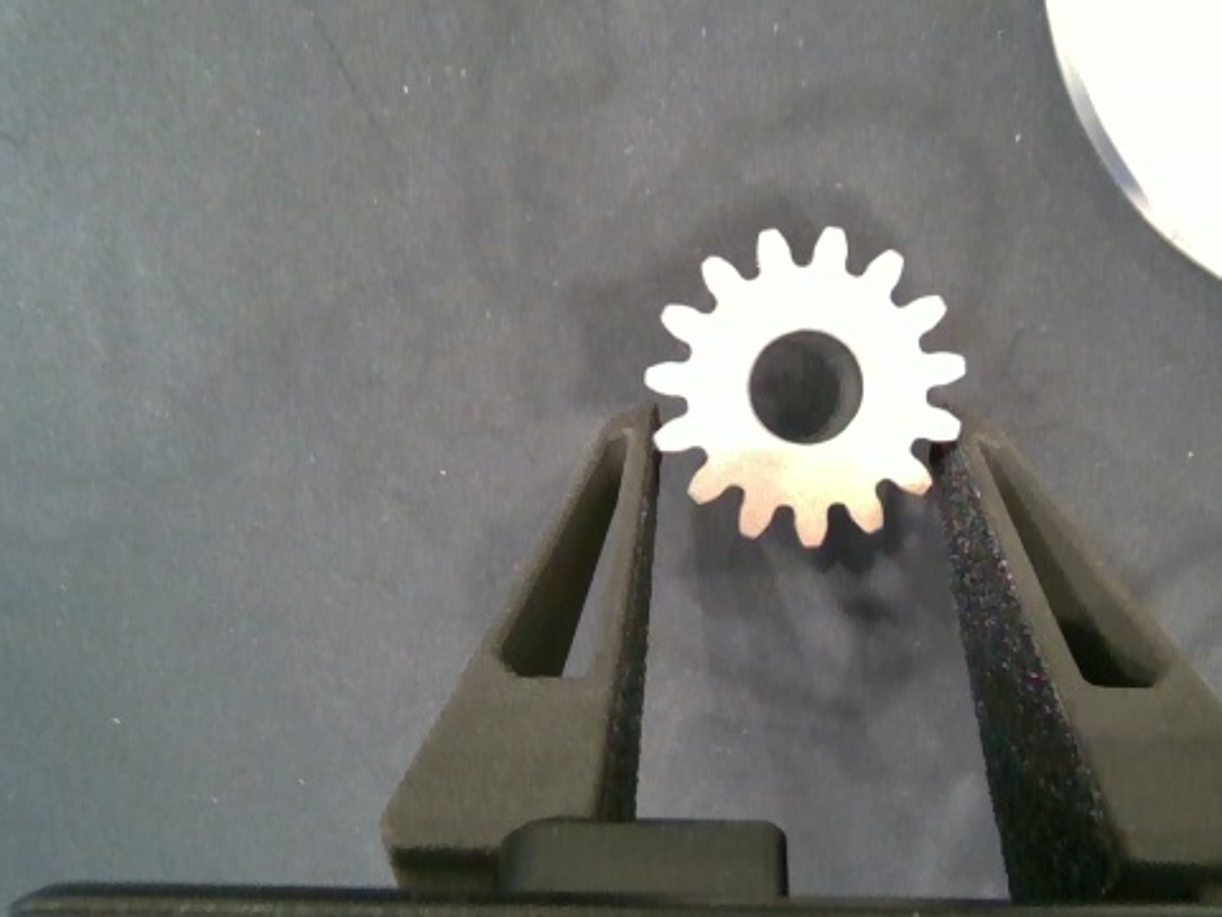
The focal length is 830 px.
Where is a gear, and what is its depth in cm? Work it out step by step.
Position in the image: (808, 301)
Edge pixels: (706, 281), (904, 491)
Apparent size = sqrt((904 - 706)^2 + (491 - 281)^2) = 289 px
Actual size ≈ 4.2 cm
Distance = focal length * actual size / apparent size = 830 * 4.2 / 289 = 12.1 cm
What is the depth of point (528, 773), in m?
0.068
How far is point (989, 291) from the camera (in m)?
0.154
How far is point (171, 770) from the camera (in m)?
0.166
